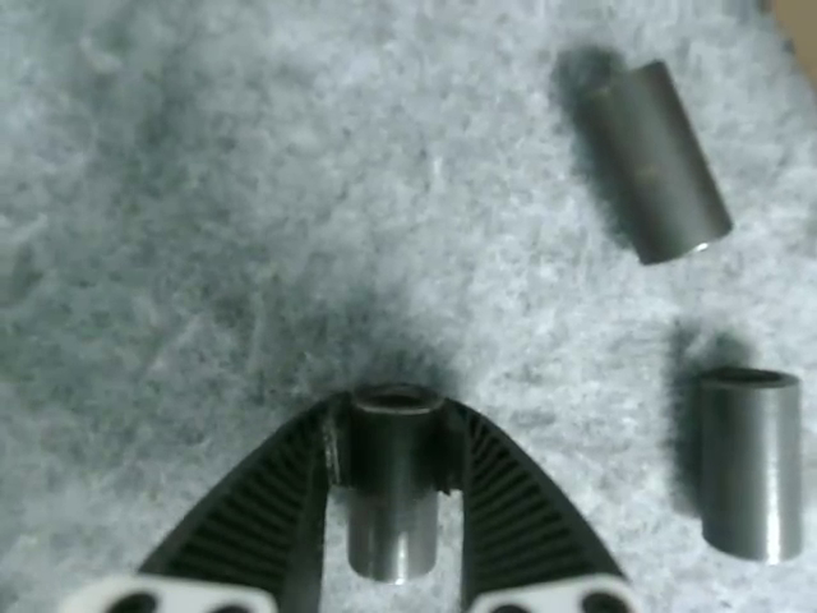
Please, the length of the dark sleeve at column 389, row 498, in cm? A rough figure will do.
4
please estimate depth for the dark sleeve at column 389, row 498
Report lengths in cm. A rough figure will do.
11
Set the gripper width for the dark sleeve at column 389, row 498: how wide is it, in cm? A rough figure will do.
2
